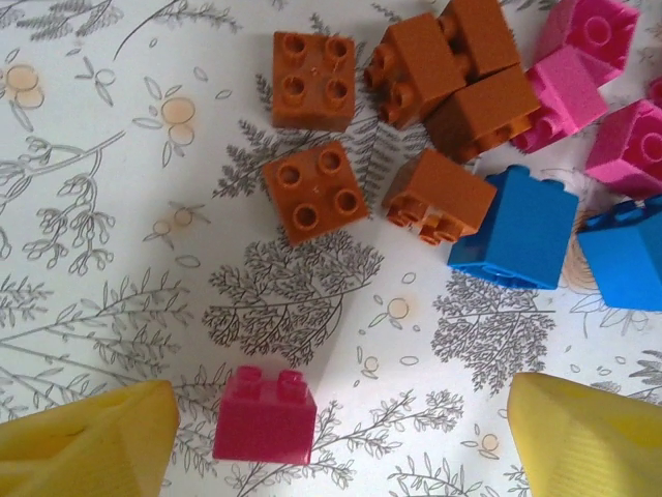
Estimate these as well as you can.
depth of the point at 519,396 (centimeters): 9
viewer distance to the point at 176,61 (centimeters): 16
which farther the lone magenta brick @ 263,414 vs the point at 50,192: point at 50,192
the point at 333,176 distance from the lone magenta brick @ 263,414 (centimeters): 9
